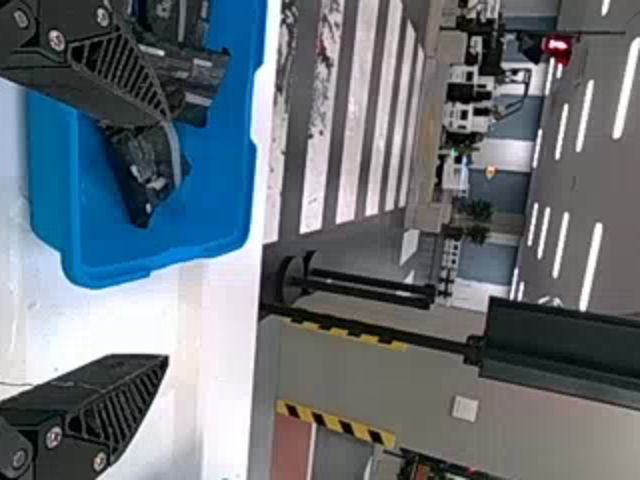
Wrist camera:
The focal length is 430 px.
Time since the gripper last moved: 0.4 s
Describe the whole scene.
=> Two black gripper fingers reach in from the left over a white surface, where a blue plastic container holds some dark packets. Beyond it, the view is turned sideways and shows a large indoor space with white floor stripes, yellow and black hazard markings and rows of ceiling lights.
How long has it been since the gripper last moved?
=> It has been 0.4 s since the gripper last moved.
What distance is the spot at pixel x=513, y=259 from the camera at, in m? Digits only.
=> 11.77
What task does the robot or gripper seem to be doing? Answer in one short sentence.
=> It seems to be picking up or placing dark packets at a container.
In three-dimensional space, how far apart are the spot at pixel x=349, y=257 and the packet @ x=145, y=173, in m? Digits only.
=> 3.73
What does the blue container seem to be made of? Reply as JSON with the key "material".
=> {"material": "plastic"}
